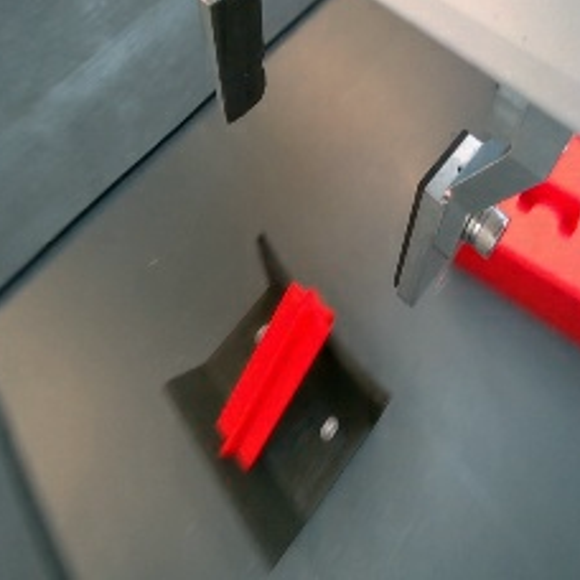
the star distance to camera - 10 inches
